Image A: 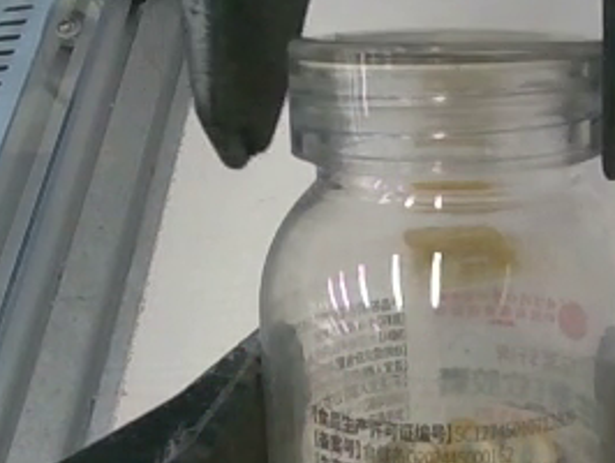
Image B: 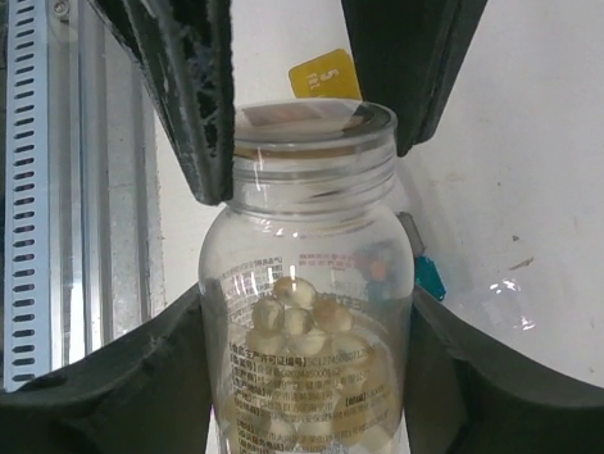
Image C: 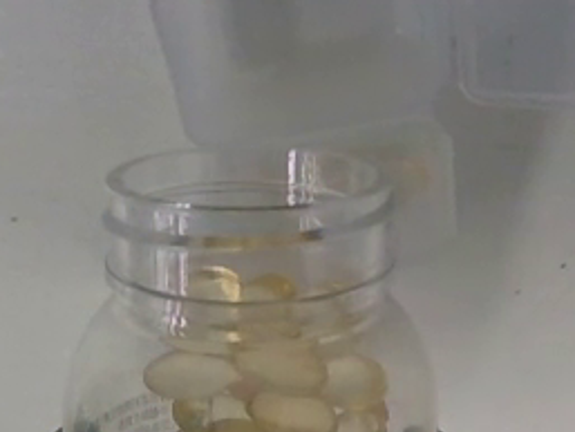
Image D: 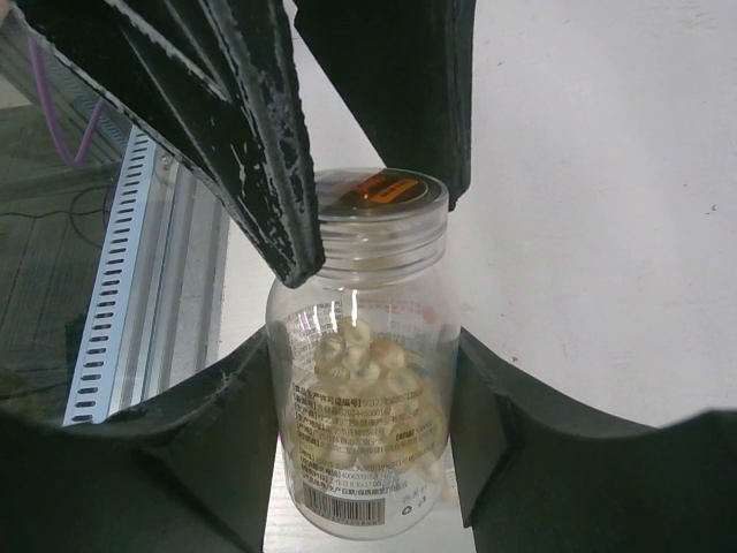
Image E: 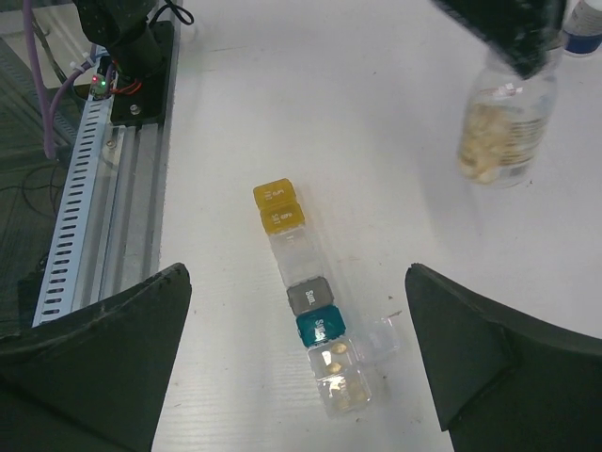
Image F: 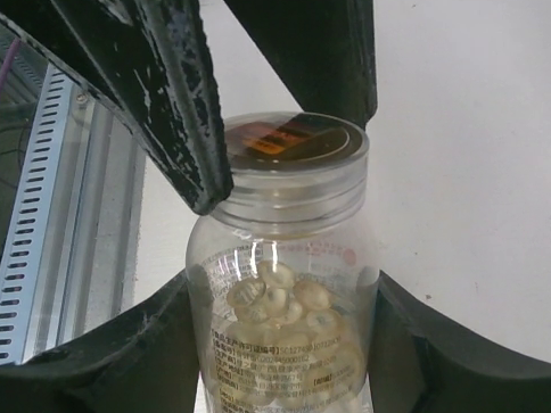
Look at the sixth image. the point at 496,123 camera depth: 0.381 m
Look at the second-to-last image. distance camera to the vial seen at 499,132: 0.241 m
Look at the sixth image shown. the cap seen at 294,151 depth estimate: 0.094 m
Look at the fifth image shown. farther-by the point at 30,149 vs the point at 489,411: 0.867 m
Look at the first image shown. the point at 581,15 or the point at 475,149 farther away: the point at 581,15
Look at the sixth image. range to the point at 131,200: 0.405 m
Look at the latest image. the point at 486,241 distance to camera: 0.337 m
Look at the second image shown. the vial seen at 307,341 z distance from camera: 0.101 m
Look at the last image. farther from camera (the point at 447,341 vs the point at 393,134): the point at 393,134
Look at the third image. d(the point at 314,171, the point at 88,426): 0.071 m
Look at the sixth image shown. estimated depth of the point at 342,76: 0.101 m
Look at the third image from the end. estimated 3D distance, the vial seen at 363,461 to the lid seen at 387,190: 0.065 m
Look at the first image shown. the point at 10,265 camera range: 0.421 m
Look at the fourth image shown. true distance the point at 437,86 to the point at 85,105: 1.079 m
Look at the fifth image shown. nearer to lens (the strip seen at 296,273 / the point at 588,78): the strip seen at 296,273
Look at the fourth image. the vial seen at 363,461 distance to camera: 0.110 m
